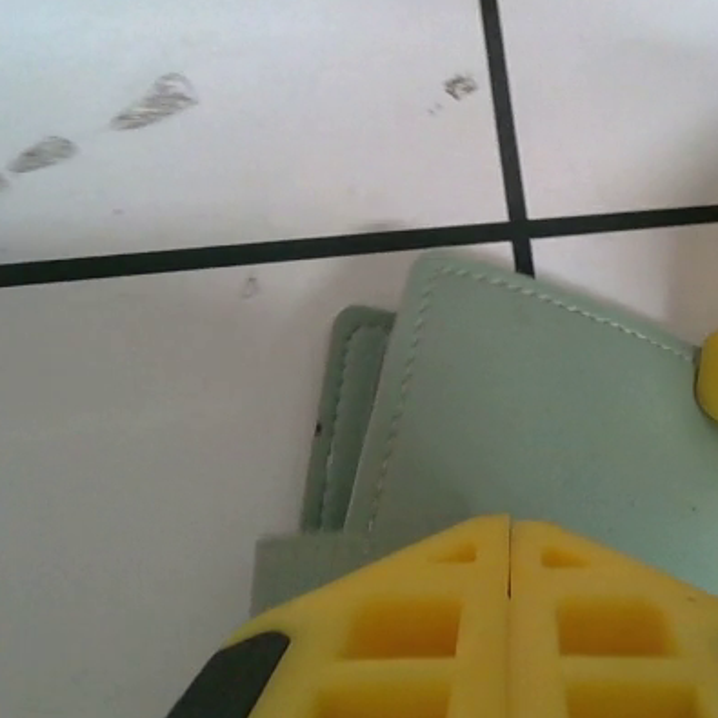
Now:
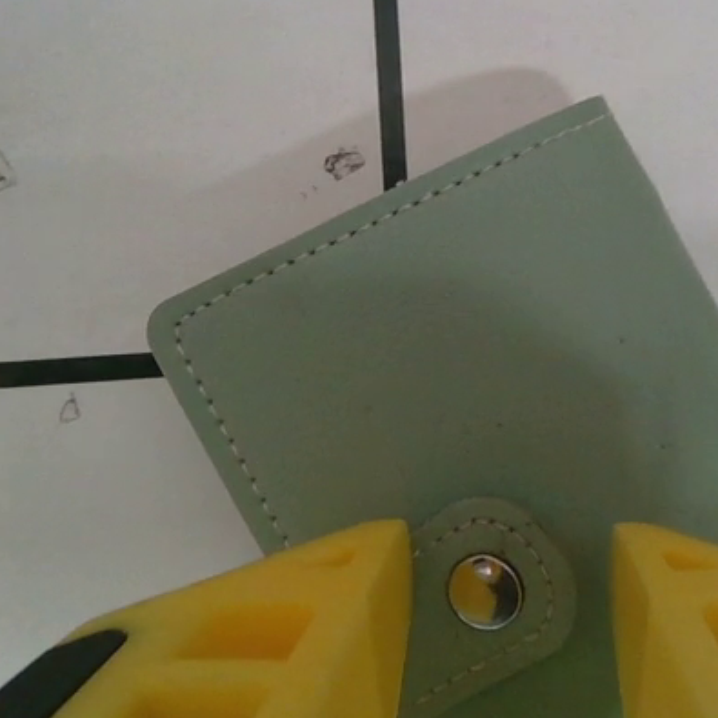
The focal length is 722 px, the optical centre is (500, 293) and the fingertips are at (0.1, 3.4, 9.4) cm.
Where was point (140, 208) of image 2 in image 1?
[300, 123]
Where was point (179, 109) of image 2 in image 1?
[326, 46]
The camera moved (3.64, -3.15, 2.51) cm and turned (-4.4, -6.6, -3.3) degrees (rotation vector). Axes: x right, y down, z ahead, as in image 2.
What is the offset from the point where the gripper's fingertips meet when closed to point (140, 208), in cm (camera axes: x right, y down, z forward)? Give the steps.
Same point in image 1: (300, 123)
Lens distortion: small
With the camera's turn undone = (300, 123) rotated by (4.4, 6.6, 3.3) degrees = (395, 59)
Shift in x = 395 − 140 = 255 px
Pixels from centre = 395 − 500 = -105 px
Depth = (focal length × move right − pixels from centre × move ahead) ÷ shift = (722 × 3.64 − (-105) × 2.51) ÷ 255 = (2628.08 − (-263.55)) ÷ 255 = 2891.63 ÷ 255 = 11.3 cm
Right of the camera = (x − centre x) × depth ÷ focal length = (140 − 500) × 11.3 ÷ 722 = -5.6 cm
Down from the camera = (y − centre y) × depth ÷ focal length = (208 − 293) × 11.3 ÷ 722 = -1.3 cm
From the fingertips = (right, down, depth) − fingertips = (-5.6, -1.3, 11.3) − (0.1, 3.4, 9.4) = (-5.7, -4.7, 1.9) cm
Would the fingertips close on that exact spot? no
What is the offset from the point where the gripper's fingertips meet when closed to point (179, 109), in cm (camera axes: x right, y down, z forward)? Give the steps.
Same point in image 1: (326, 46)
Lens distortion: small
With the camera's turn undone = (326, 46) rotated by (4.4, 6.6, 3.3) degrees = (424, -20)
Shift in x = 424 − 179 = 245 px
Pixels from centre = 424 − 500 = -76 px
Depth = (focal length × move right − pixels from centre × move ahead) ÷ shift = (722 × 3.64 − (-76) × 2.51) ÷ 245 = (2628.08 − (-190.76)) ÷ 245 = 2818.84 ÷ 245 = 11.5 cm
Right of the camera = (x − centre x) × depth ÷ focal length = (179 − 500) × 11.5 ÷ 722 = -5.1 cm
Down from the camera = (y − centre y) × depth ÷ focal length = (109 − 293) × 11.5 ÷ 722 = -2.9 cm
From the fingertips = (right, down, depth) − fingertips = (-5.1, -2.9, 11.5) − (0.1, 3.4, 9.4) = (-5.2, -6.3, 2.1) cm
Would the fingertips close on that exact spot? no
